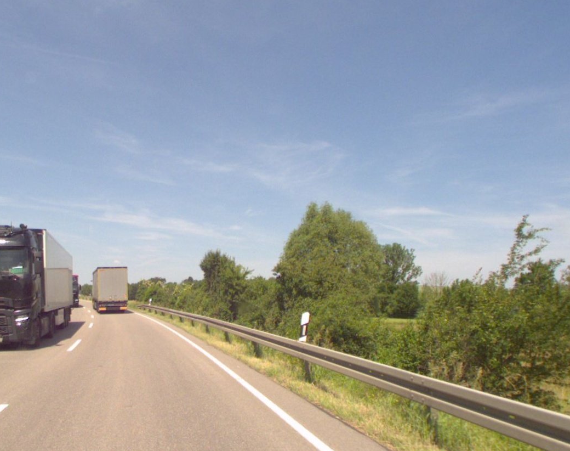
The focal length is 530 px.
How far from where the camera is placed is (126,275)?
4204cm

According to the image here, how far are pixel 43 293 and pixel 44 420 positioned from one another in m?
12.1

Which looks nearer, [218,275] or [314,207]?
[218,275]

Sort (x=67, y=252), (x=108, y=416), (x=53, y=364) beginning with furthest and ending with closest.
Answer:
1. (x=67, y=252)
2. (x=53, y=364)
3. (x=108, y=416)

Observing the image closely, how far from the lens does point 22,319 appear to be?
15081 mm

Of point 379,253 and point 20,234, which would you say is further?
point 379,253

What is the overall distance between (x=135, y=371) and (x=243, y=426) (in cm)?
488

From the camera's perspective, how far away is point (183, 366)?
11.3 m

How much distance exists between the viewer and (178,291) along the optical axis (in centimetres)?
5831

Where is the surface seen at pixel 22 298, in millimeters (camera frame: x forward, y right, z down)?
(15190, -8139, 2170)

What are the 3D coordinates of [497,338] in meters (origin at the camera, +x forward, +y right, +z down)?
(11.23, 3.77, 2.15)

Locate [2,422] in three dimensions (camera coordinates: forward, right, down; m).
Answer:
(5.61, -3.36, 2.33)

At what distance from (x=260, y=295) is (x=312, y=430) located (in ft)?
91.0

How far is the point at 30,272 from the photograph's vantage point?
51.0 feet

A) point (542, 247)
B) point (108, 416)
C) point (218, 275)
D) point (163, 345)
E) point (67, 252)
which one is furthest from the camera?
point (218, 275)

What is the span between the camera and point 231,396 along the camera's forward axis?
791 centimetres

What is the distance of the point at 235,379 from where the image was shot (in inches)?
374

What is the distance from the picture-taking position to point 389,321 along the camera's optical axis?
22.2 metres

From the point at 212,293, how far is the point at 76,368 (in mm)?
30204

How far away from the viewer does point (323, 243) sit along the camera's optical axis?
228ft

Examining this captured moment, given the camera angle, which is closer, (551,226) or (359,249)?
(551,226)

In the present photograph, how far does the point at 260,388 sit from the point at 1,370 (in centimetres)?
564

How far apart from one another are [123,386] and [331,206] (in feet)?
213
